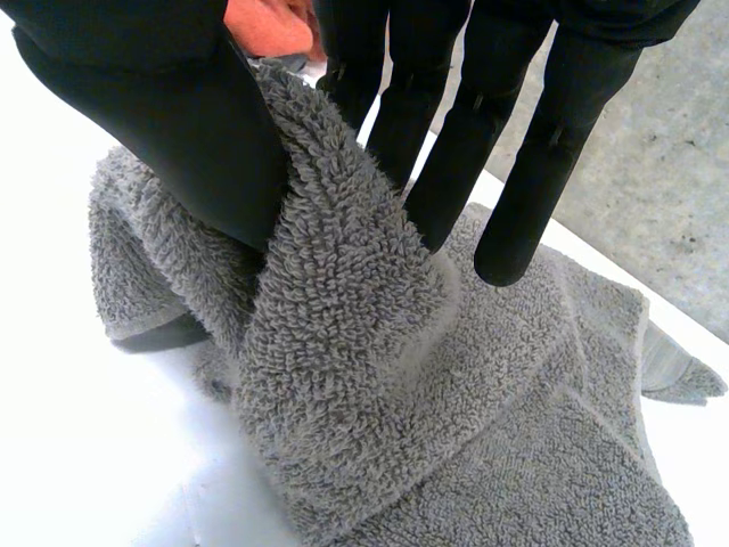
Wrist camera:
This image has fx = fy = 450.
The nearer to the camera, of the point at (592, 253) and the point at (120, 445), is the point at (120, 445).
Relative to the camera, the point at (250, 27) sits at a depth of 537 mm.
Measured from the camera, the point at (674, 317) is 530 mm away.
In the real scene, the point at (250, 27) and the point at (690, 141) are separated by 543 mm, point to point.
By my estimate, the point at (719, 132) is 509 mm from the camera.
Seen from the camera, the point at (484, 192) lies at a depth of 589 mm.
The estimated distance from the point at (674, 317) to the point at (120, 445) is 589 mm.
The segment joining the point at (484, 192) and the point at (719, 132) has a length of 266 mm.
